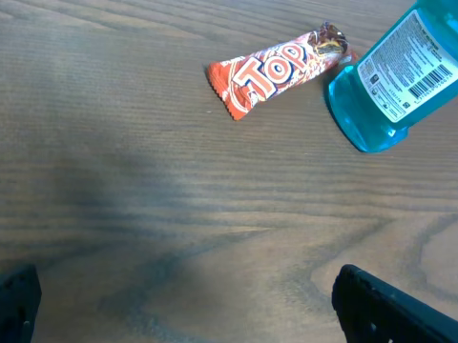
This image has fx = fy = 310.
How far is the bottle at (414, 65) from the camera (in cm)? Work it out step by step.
True span ≈ 6.5 cm
Edge pixels: (388, 31), (443, 103)
Span in pixels = sqrt((443 - 388)^2 + (103 - 31)^2) = 91 px
Depth = focal length * true span / span in pixels = 310 * 6.5 / 91 = 22.1 cm
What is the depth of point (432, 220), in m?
0.258
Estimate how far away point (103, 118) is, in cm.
21.9
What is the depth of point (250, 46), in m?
0.297
